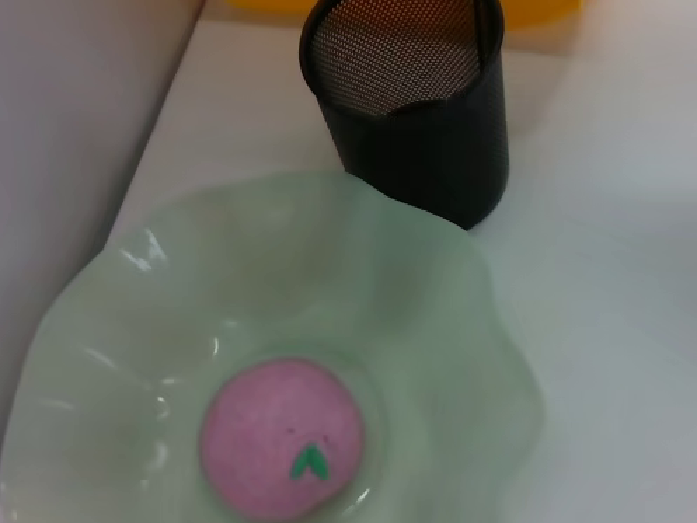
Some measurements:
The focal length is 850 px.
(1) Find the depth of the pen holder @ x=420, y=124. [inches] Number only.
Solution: 13.1
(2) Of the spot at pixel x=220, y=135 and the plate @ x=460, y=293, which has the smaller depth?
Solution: plate @ x=460, y=293
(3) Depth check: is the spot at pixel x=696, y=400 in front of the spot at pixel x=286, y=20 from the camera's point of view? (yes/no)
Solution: Yes
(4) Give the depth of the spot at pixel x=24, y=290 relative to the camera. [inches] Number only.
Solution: 16.5
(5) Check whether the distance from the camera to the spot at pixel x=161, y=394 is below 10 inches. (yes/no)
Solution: No
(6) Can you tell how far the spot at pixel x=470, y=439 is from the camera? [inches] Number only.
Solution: 13.6
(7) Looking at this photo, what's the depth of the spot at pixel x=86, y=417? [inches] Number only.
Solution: 15.0
